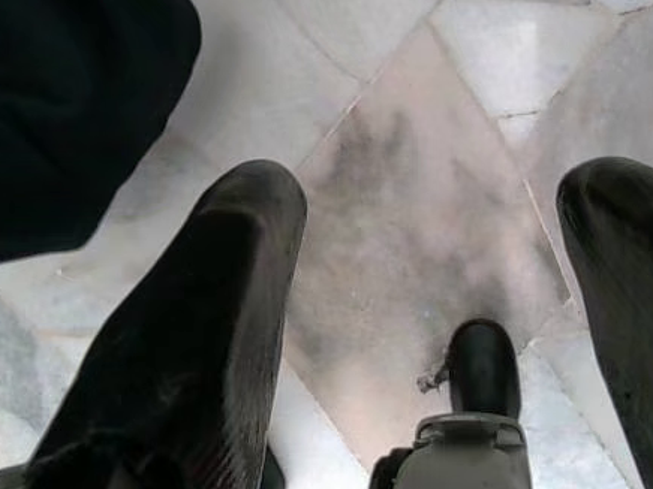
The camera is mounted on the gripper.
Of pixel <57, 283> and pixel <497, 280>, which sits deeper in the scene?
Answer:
pixel <57, 283>
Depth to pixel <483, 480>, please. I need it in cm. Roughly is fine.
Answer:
28
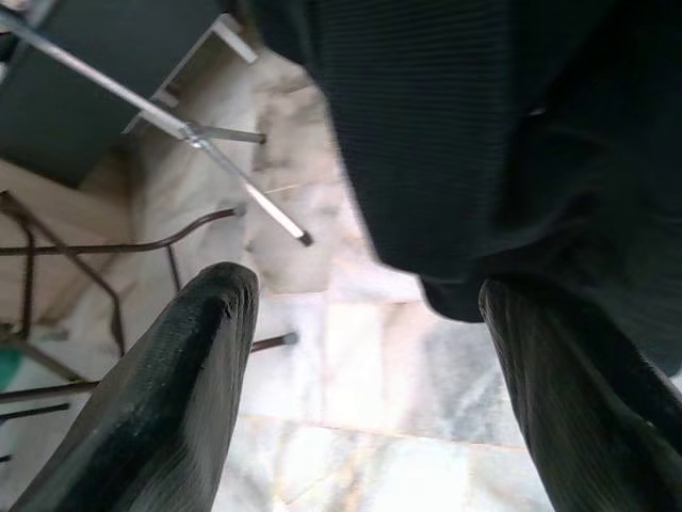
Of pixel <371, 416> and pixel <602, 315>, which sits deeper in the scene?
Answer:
pixel <371, 416>
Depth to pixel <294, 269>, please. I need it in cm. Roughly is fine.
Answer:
102
